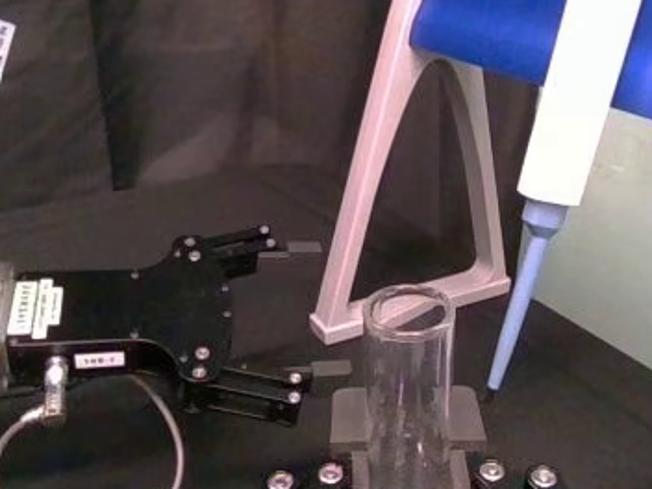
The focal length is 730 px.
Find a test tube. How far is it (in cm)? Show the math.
Location: (406, 315)
Opposite edges: (370, 422), (447, 421)
Apparent size = √((447 − 370)² + (422 − 421)²) = 77 px
Real size ≈ 1.5 cm
Distance from the camera = focal length × real size / apparent size = 730 × 1.5 / 77 = 14.2 cm
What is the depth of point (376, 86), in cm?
47.6
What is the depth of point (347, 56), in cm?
82.9
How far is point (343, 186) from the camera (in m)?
0.802
